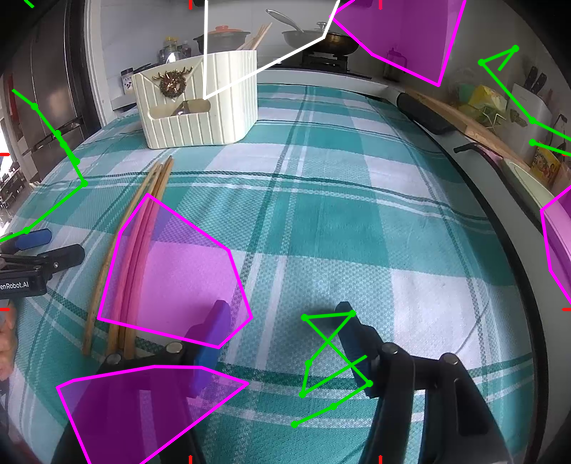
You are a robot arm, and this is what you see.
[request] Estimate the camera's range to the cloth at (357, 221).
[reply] About 169 mm from the camera.
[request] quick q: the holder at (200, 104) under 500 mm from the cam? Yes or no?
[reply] Yes
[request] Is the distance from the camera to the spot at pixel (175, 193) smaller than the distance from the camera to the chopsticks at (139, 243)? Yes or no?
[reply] No
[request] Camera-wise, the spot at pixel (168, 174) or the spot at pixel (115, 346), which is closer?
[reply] Should be the spot at pixel (115, 346).
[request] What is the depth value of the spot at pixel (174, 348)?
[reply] Looks like 72 mm.
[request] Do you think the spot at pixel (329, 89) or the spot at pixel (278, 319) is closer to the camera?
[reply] The spot at pixel (278, 319) is closer.
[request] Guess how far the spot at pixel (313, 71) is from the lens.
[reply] The spot at pixel (313, 71) sits about 511 mm away.
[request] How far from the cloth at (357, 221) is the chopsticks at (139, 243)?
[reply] ~175 mm
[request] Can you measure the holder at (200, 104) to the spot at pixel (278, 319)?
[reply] Just about 252 mm.
